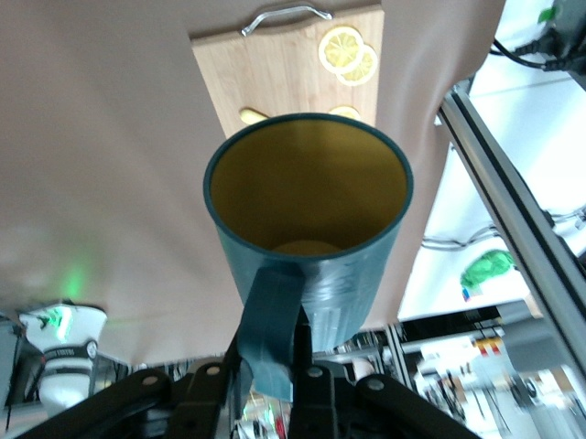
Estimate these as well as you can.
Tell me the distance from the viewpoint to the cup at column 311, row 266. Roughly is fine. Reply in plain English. 12 cm or so.
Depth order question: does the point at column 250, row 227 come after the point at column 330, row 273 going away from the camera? yep
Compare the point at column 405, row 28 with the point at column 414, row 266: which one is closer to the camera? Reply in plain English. That would be the point at column 405, row 28.
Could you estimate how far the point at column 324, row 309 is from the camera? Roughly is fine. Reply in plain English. 14 cm from the camera.
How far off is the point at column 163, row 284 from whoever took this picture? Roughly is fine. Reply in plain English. The depth is 98 cm.
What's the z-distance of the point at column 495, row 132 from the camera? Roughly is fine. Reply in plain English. It's about 67 cm away.
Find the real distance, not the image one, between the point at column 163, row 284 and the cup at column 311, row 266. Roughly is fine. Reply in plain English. I'd say 95 cm.
